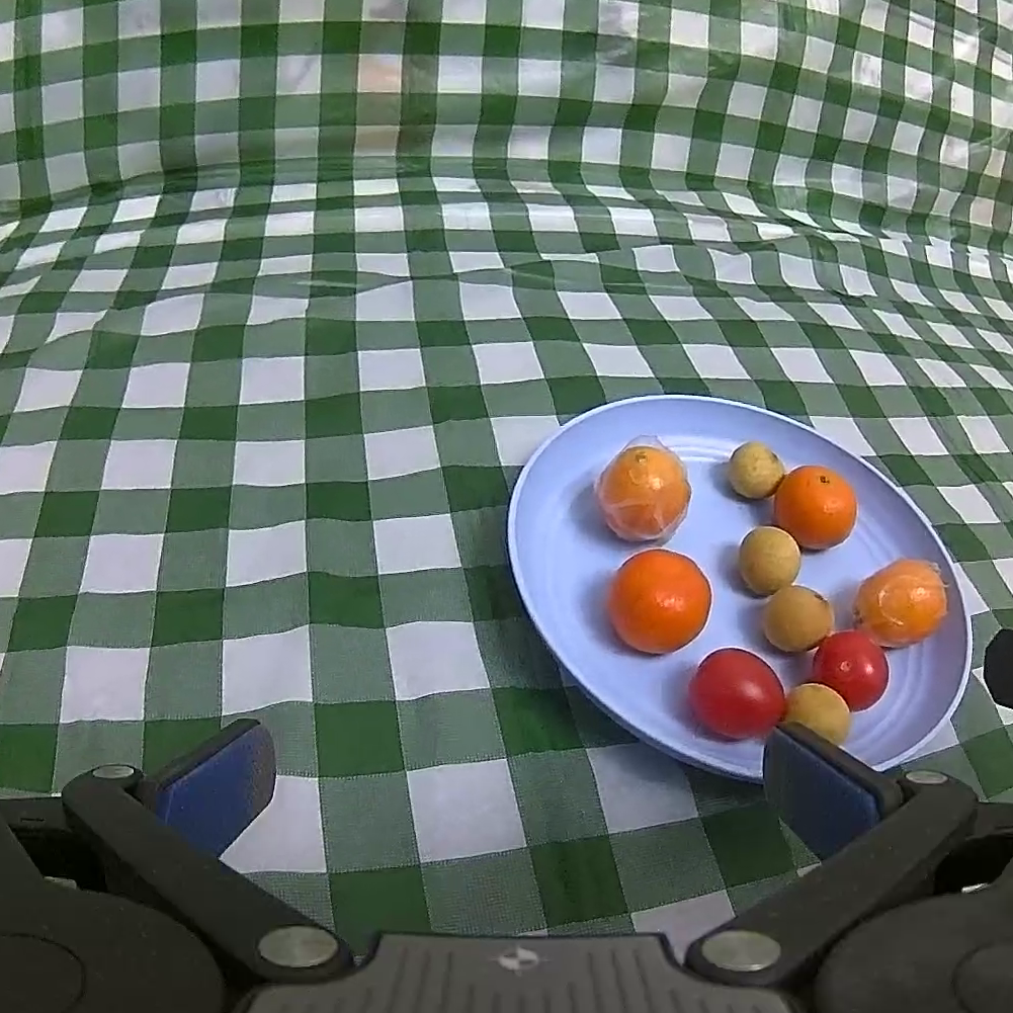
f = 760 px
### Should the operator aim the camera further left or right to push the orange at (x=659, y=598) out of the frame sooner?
left

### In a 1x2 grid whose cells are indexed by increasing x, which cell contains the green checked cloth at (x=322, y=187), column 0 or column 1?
column 0

